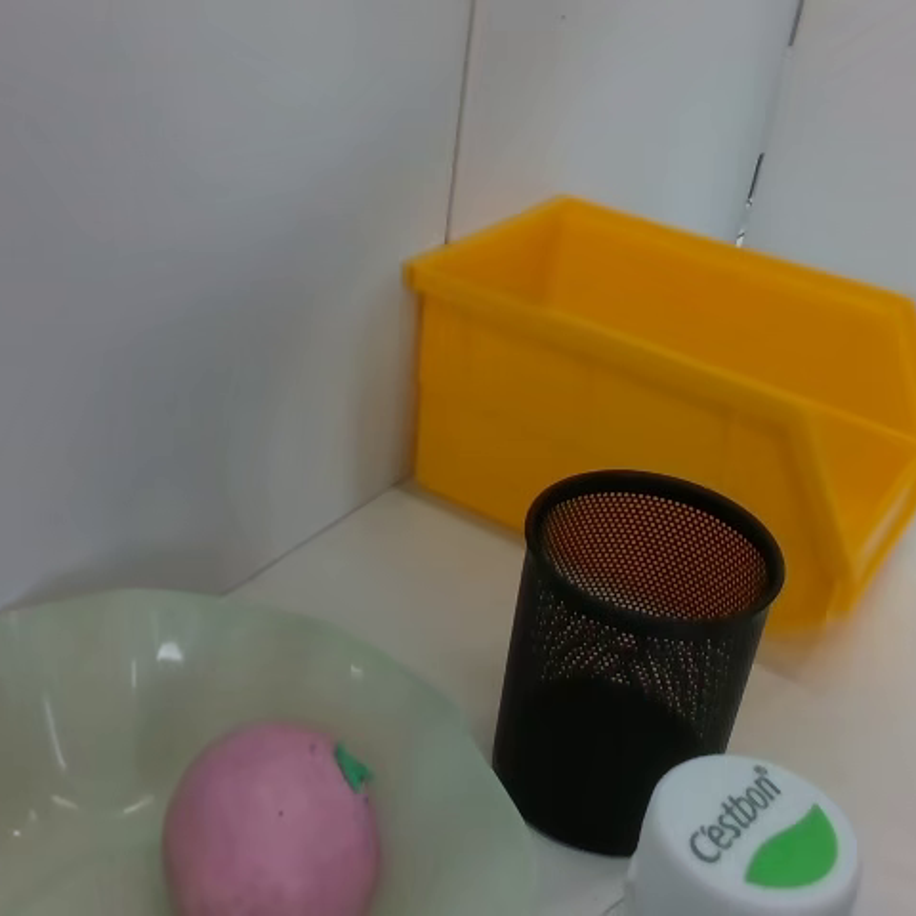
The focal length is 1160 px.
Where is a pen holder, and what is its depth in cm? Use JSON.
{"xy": [651, 649], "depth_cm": 34.3}
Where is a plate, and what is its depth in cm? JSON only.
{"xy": [4, 705], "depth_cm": 36.8}
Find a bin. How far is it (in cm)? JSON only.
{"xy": [672, 382], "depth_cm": 45.5}
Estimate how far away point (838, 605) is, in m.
0.460
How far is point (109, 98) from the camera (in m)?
0.346
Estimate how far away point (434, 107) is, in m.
0.485
